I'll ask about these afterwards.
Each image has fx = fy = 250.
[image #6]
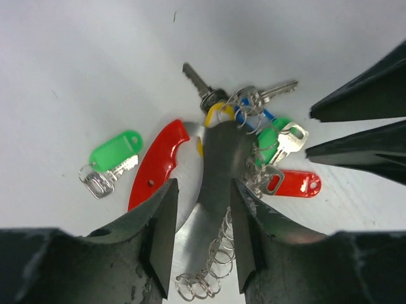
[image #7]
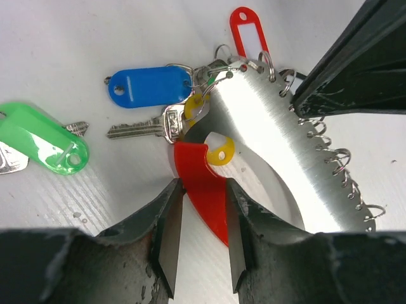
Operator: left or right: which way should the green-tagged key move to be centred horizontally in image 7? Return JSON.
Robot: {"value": "right"}
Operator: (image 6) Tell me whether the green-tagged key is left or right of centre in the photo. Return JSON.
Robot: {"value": "right"}
